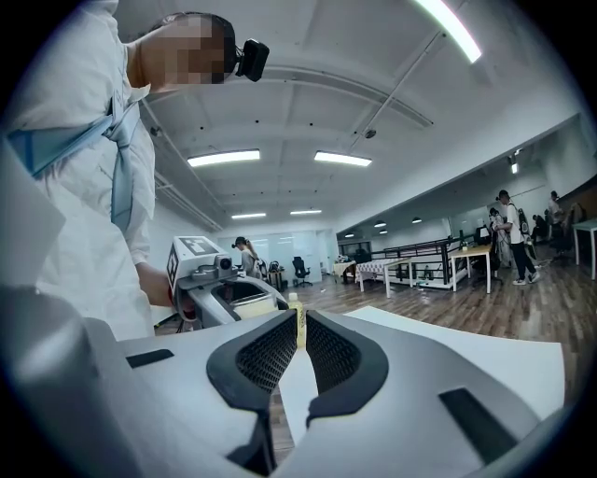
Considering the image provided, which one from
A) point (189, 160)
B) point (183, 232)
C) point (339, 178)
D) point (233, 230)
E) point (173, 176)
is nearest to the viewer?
point (189, 160)

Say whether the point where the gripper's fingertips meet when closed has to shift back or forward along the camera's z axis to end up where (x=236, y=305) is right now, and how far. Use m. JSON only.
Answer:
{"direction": "forward", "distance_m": 0.024}

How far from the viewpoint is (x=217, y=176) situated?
125.31 inches

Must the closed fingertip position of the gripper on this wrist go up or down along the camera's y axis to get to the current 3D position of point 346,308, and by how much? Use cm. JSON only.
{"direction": "down", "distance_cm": 129.9}

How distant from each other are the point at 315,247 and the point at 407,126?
4.739 metres

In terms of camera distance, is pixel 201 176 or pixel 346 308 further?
pixel 201 176

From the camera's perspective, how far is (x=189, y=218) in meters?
3.314

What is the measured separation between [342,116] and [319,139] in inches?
27.49

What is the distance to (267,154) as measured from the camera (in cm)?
288.8

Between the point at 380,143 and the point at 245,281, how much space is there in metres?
3.970

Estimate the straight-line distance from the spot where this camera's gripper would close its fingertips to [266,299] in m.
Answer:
0.048

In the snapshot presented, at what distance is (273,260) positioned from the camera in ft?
16.887

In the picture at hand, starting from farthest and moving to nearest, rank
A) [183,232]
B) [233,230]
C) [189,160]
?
1. [233,230]
2. [183,232]
3. [189,160]

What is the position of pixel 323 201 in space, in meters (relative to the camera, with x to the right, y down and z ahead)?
(0.960, -1.525, 5.558)

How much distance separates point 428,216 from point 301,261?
4626 mm

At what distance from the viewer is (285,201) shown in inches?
202.44

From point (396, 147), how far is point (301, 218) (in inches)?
157.54

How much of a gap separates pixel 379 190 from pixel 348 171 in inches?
41.97

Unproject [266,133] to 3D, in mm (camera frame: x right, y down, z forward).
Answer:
(-649, -2055, 2358)

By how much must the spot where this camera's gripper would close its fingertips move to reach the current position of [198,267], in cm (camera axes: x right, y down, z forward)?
(-13.4, -1.3, 6.4)

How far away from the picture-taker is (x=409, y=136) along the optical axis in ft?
7.609

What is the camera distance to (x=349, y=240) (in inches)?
217.37

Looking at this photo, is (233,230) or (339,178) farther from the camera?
(233,230)

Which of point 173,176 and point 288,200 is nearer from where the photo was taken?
point 173,176

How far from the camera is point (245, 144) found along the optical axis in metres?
2.484

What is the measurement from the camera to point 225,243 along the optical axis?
4864 millimetres

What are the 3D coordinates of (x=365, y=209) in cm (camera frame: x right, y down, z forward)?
(215.9, -96.3, 434.8)
